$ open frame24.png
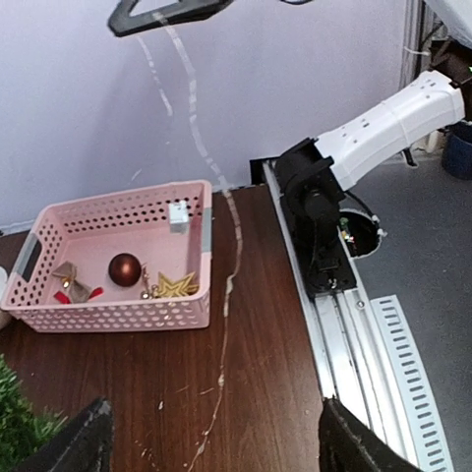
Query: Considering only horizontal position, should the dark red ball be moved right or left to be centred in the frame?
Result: right
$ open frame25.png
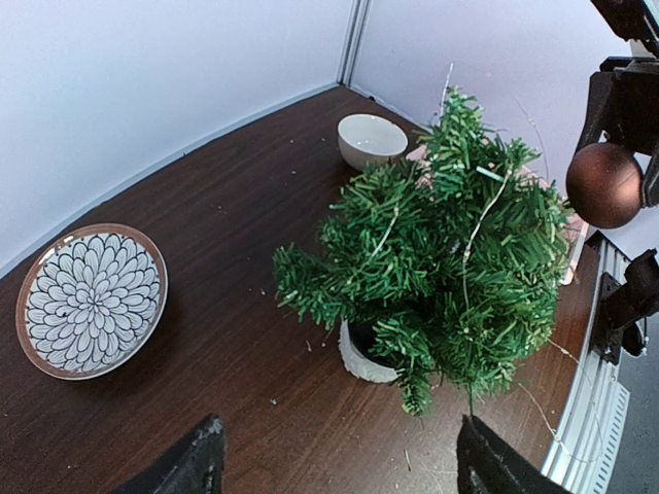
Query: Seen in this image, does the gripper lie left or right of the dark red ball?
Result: left
